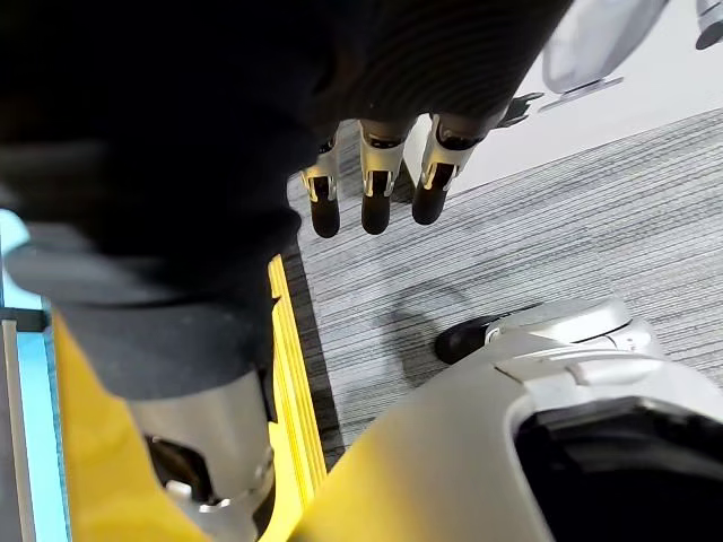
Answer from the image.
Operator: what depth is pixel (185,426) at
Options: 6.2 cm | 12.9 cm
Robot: 6.2 cm
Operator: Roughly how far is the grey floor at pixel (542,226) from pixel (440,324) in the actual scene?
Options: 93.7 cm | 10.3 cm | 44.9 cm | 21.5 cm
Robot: 21.5 cm
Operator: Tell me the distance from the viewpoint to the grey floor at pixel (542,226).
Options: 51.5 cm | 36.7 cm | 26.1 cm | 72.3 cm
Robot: 51.5 cm
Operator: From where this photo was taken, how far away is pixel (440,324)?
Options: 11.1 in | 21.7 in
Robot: 21.7 in
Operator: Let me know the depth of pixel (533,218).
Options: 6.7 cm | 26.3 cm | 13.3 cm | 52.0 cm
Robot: 52.0 cm
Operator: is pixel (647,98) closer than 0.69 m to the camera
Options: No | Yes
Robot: Yes
